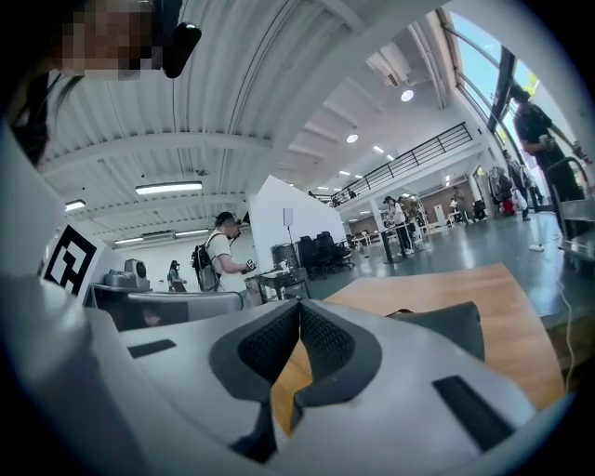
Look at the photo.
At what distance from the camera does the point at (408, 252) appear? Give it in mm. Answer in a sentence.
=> From the lens, the point at (408, 252) is about 3027 mm away.
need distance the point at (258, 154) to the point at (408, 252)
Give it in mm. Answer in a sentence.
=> As the crow flies, the point at (258, 154) to the point at (408, 252) is 4072 mm.
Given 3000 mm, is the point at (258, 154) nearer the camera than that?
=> yes
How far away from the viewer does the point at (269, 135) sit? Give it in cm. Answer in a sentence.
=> The distance between the lens and the point at (269, 135) is 196.4 cm.
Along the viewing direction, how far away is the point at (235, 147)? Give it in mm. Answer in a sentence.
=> Measured from the camera, the point at (235, 147) is 1797 mm away.
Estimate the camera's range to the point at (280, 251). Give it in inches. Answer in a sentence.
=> In this image, the depth of the point at (280, 251) is roughly 139.6 in.
